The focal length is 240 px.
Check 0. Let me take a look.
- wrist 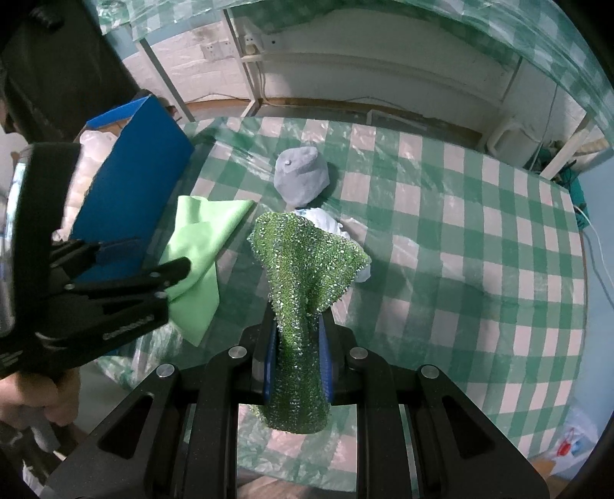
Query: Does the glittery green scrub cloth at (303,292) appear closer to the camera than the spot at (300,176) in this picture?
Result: Yes.
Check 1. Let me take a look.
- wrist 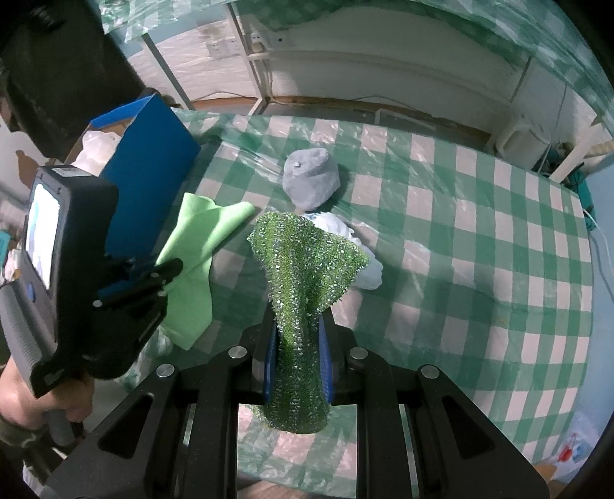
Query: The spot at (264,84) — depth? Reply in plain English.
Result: The distance between the lens and the spot at (264,84) is 746 millimeters.
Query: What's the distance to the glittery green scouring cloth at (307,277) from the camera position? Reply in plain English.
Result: The glittery green scouring cloth at (307,277) appears at a camera distance of 104 millimeters.
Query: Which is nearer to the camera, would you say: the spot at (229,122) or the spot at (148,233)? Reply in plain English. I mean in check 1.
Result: From the camera's viewpoint, the closer of the spot at (229,122) and the spot at (148,233) is the spot at (148,233).
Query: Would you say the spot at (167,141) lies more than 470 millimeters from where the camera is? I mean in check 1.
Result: No.
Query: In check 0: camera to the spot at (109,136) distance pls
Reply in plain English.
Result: Along the camera's viewing axis, the spot at (109,136) is 181 millimeters out.
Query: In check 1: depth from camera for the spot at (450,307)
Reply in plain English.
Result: The distance from the camera to the spot at (450,307) is 190 millimeters.
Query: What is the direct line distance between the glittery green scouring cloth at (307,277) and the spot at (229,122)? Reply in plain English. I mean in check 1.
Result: Measured point to point, the glittery green scouring cloth at (307,277) and the spot at (229,122) are 269 millimeters apart.
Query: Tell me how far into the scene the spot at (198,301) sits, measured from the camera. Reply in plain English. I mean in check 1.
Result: Along the camera's viewing axis, the spot at (198,301) is 213 millimeters out.
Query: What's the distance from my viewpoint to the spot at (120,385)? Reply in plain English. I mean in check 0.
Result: The spot at (120,385) lies at roughly 191 millimeters from the camera.
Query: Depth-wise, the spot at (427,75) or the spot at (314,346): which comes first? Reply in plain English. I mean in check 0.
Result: Between the spot at (427,75) and the spot at (314,346), the one more in the foreground is the spot at (314,346).
